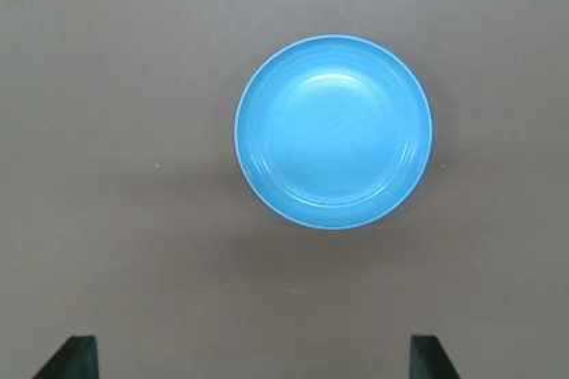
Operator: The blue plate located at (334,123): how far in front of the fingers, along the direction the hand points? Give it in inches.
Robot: 15.3 inches
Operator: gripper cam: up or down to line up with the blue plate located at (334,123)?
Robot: up
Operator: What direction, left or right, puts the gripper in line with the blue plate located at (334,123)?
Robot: right
